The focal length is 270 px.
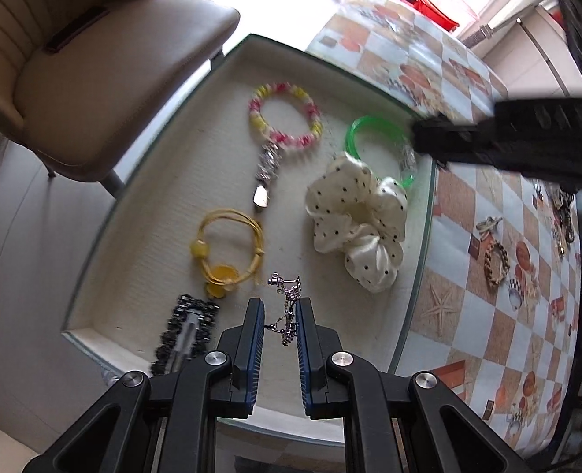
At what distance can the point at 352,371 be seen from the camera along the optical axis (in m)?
0.071

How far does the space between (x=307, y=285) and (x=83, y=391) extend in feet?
2.733

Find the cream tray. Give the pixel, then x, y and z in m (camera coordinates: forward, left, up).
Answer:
[154,209], at (0.178, 0.098, 0.020)

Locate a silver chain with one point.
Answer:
(287, 306)

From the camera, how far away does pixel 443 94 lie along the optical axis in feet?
1.033

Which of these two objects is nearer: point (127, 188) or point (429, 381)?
point (429, 381)

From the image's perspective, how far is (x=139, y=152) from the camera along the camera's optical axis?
735 mm

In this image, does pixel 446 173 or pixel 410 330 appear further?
pixel 446 173

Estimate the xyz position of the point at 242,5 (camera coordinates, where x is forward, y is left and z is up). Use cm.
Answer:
(101.3, 23.8, 119.2)

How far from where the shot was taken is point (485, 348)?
0.233 m

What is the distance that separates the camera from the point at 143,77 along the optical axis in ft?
1.090

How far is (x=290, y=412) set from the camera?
0.169 m

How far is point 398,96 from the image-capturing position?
0.921ft

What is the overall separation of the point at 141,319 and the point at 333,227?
146 mm

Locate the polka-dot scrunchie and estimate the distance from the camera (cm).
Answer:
[359, 217], 18.4 cm

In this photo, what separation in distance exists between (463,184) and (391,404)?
0.982 ft

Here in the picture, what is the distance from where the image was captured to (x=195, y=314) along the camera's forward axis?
160mm

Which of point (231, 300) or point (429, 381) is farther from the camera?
point (231, 300)

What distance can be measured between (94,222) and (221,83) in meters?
0.700

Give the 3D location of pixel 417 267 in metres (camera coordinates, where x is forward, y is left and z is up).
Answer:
(0.188, -0.095, -0.023)
